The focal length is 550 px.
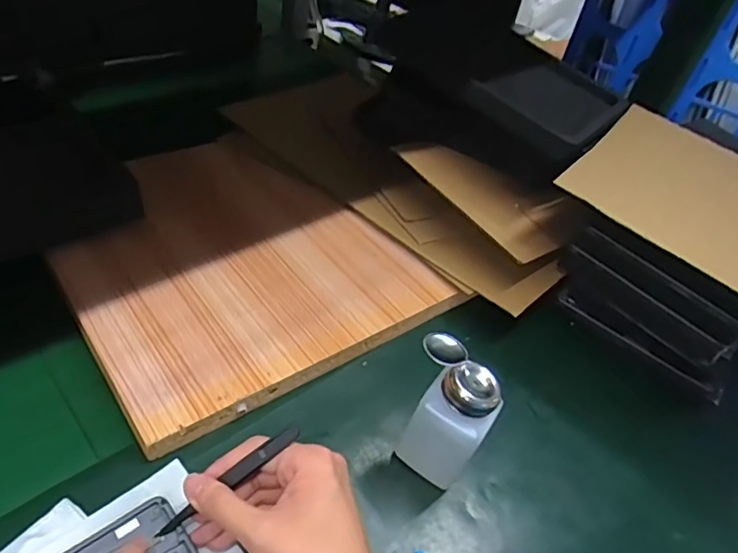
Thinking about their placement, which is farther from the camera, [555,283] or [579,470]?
[555,283]

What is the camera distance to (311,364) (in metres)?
0.475

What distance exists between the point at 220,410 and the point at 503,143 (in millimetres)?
402

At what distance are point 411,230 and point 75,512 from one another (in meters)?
0.417

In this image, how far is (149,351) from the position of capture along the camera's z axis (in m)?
0.450

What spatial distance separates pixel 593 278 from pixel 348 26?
0.847 metres

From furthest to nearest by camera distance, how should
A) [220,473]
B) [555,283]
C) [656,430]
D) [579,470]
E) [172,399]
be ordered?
[555,283]
[656,430]
[579,470]
[172,399]
[220,473]

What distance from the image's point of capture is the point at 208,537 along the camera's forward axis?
34.0cm

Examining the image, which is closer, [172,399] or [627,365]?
[172,399]

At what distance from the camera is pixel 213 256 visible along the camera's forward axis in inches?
21.69

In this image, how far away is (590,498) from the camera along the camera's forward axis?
1.557 ft

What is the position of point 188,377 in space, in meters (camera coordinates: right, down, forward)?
(-0.147, 0.082, 0.439)

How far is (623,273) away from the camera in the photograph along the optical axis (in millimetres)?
550

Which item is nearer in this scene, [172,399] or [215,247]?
[172,399]

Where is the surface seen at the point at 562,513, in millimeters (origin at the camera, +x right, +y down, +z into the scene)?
(157, 193, 458)

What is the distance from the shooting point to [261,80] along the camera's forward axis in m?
1.078

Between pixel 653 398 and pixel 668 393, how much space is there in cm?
1.5

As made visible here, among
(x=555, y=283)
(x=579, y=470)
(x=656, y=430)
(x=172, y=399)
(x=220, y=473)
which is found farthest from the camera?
(x=555, y=283)

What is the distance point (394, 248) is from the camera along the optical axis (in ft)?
1.986

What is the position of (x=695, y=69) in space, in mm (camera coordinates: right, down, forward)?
(404, -258, 711)

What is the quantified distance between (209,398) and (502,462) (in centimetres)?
25.1

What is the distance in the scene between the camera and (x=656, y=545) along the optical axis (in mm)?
454

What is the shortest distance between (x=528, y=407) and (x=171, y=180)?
1.482 feet
